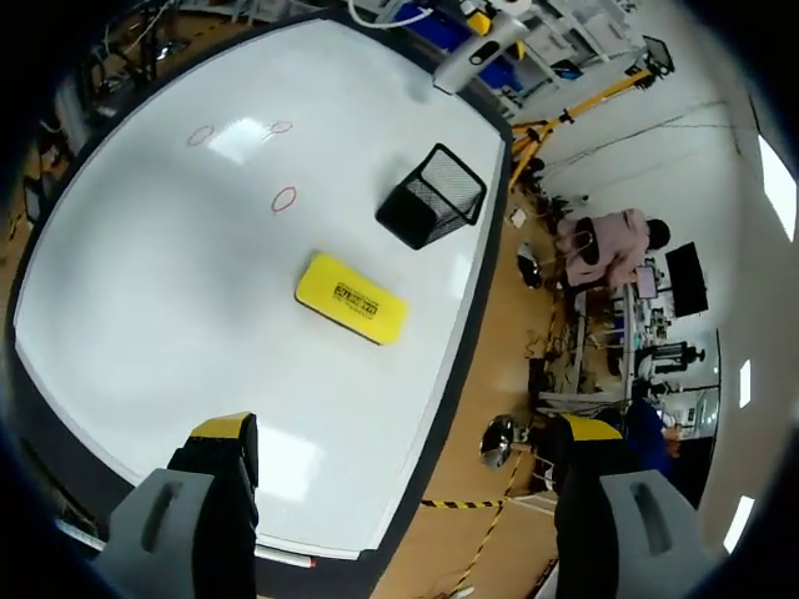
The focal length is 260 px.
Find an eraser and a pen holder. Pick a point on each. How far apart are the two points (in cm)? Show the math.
Eraser: at (352, 297), depth ≈ 24.5 cm
Pen holder: at (433, 195), depth ≈ 23.1 cm
Difference across the image ≈ 12.3 cm
Depth difference = 24.5 − 23.1 = 1.4 cm
Straight-line distance = √(difference across the image² + depth difference²) = √(12.3² + 1.4²) = 12.4 cm
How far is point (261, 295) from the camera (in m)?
0.222
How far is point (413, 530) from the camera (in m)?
1.045
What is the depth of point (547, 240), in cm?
219.4
